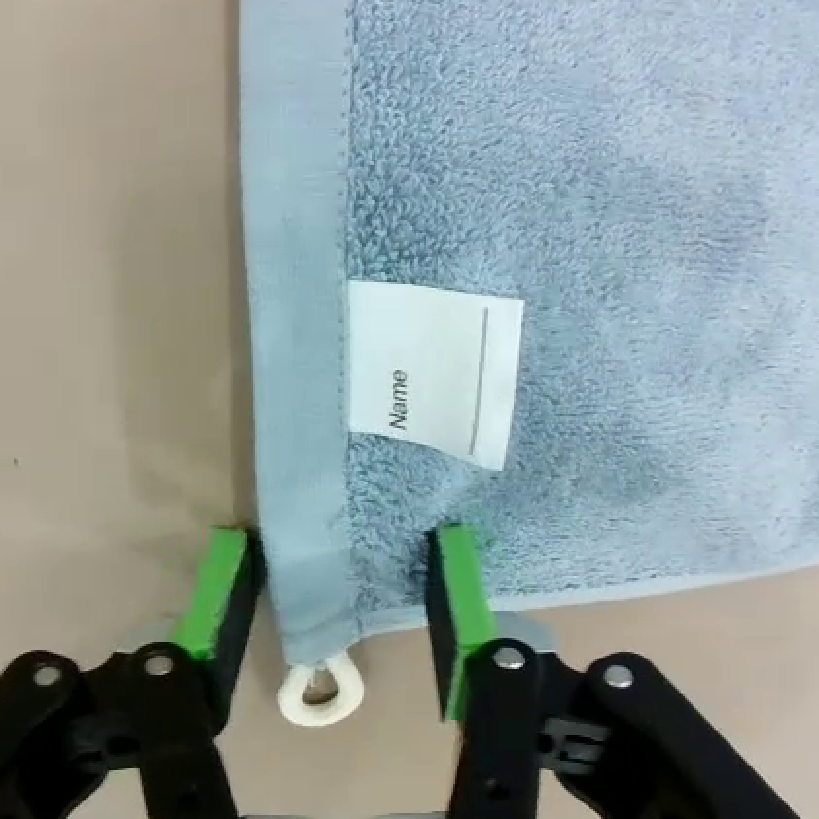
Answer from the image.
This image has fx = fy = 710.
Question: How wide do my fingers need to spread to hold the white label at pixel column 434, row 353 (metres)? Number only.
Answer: 0.034

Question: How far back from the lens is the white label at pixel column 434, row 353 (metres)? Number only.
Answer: 0.135

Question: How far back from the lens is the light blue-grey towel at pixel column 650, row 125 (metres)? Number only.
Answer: 0.118

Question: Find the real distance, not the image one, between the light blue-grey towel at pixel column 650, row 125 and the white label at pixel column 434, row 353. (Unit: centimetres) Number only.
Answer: 6.2

